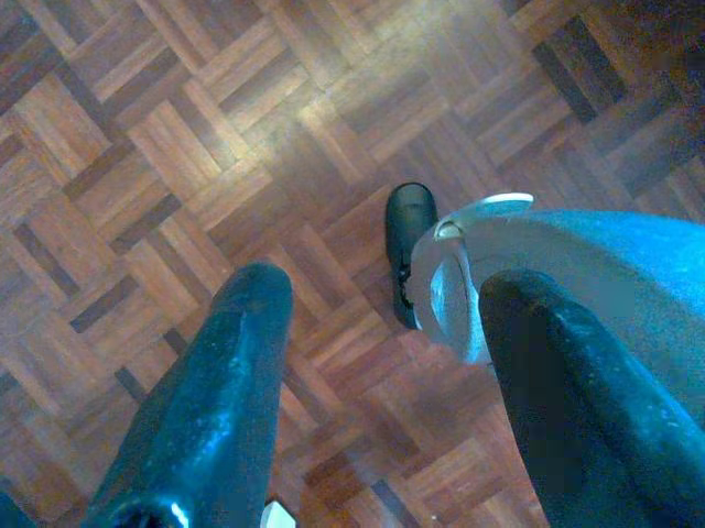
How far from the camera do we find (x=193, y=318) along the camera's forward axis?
66.4 centimetres

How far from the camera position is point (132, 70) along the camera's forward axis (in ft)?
2.025

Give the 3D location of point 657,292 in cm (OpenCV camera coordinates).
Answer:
(8.3, 0.8, 11.9)

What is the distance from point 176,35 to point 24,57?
0.215 m

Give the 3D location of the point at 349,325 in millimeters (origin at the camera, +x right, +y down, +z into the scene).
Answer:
(-5, 92, 659)

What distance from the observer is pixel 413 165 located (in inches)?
24.61

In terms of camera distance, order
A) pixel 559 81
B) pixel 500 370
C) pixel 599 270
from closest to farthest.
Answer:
pixel 500 370 < pixel 599 270 < pixel 559 81

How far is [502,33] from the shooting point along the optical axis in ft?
1.980

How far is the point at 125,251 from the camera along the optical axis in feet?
2.140

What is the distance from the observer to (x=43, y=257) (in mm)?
656

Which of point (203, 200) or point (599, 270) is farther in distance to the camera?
point (203, 200)

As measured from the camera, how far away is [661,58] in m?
0.605

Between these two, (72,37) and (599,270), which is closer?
(599,270)

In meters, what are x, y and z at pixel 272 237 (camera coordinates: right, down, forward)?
(-0.117, -0.038, 0.645)

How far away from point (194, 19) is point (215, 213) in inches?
10.61

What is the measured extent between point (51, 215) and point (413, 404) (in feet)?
1.994

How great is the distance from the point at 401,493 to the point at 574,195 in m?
0.526

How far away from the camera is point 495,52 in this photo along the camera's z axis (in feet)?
1.995

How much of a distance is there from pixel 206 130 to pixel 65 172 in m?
0.216

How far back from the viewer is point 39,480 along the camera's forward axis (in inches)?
27.70

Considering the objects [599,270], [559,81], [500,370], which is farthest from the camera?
[559,81]

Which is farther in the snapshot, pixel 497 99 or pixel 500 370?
pixel 497 99

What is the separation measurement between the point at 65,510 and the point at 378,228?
2.220ft
